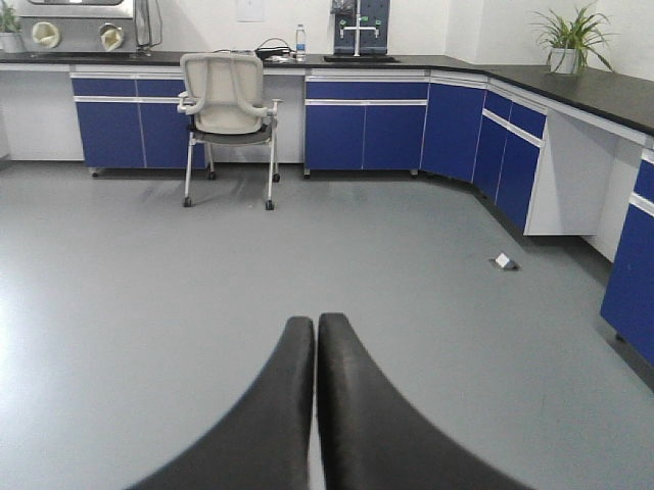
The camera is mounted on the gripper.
In the depth comparison of point [261, 244] and point [42, 161], the closer one is point [261, 244].
In the depth comparison of point [511, 286] and point [498, 389], the closer one is point [498, 389].
In the depth comparison of point [344, 291] and point [181, 21], the closer one is point [344, 291].
Measured point to point, point [181, 21] and point [498, 389] are 10.5 feet apart.
Relative to the camera, point [147, 124] sits at a depth of 10.4 feet.
